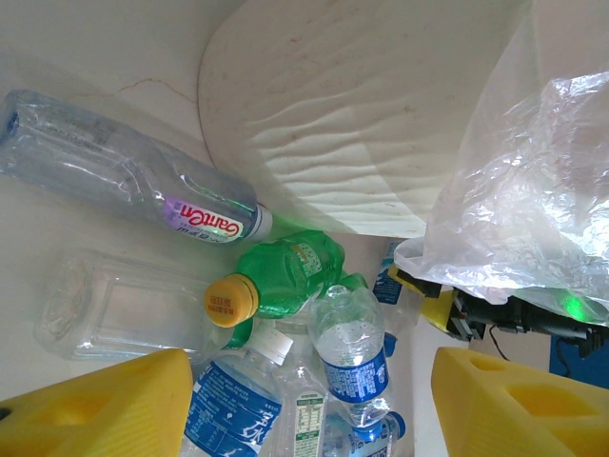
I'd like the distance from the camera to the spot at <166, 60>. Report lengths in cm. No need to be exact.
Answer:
28 cm
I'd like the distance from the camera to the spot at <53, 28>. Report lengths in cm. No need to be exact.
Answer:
23 cm
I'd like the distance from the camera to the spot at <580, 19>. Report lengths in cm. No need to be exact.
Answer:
12 cm
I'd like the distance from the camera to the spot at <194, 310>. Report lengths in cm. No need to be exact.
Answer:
28 cm
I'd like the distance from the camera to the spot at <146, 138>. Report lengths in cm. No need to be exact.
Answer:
24 cm
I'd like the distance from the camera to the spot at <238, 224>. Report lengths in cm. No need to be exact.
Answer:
27 cm
